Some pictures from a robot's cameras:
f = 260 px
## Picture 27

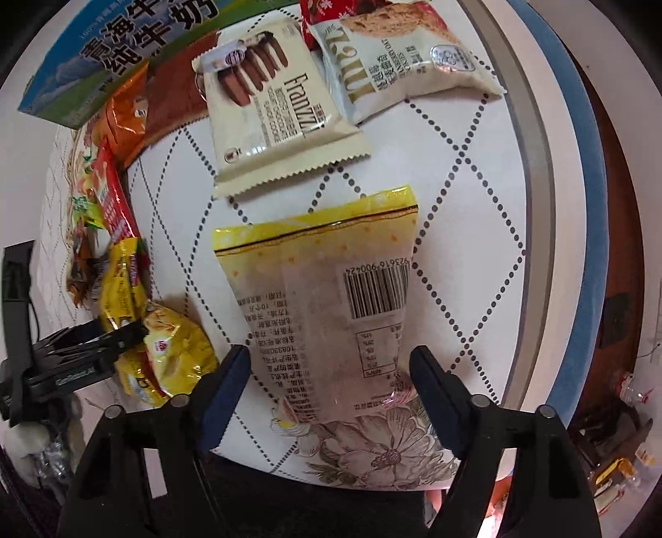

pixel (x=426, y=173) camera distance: 8.6 centimeters.
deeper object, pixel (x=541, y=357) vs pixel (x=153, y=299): Pixel (x=153, y=299).
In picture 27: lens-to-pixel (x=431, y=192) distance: 8.7 centimeters.
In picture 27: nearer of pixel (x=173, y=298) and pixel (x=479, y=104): Pixel (x=479, y=104).
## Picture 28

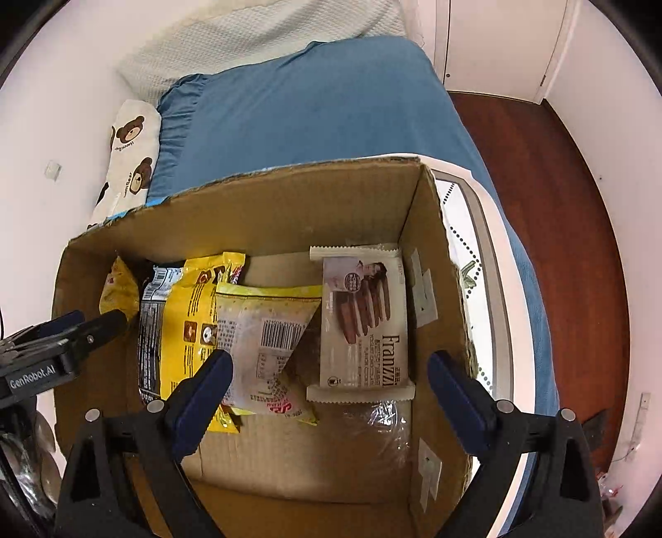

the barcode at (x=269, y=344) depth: 16.8 centimeters.
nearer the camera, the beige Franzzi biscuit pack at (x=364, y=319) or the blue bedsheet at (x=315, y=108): The beige Franzzi biscuit pack.
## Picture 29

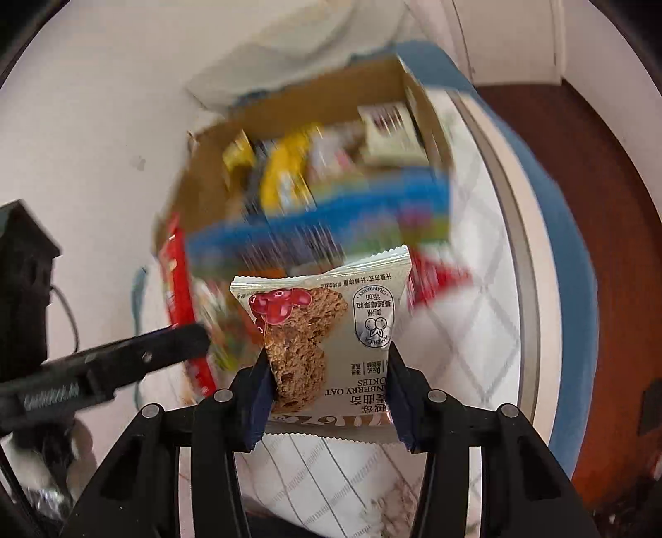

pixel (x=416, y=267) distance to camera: 23.5 centimeters.
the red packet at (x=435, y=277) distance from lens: 22.5 centimeters.
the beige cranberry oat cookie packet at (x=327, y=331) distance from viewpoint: 9.7 centimeters.
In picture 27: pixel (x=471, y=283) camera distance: 9.2 centimeters.
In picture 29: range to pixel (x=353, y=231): 21.1 centimeters.
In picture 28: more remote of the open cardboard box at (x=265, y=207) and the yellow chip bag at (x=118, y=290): The yellow chip bag.
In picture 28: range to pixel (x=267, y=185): 12.6 centimeters.
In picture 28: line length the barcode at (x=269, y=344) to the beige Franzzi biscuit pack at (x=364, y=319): 6.6 centimeters.
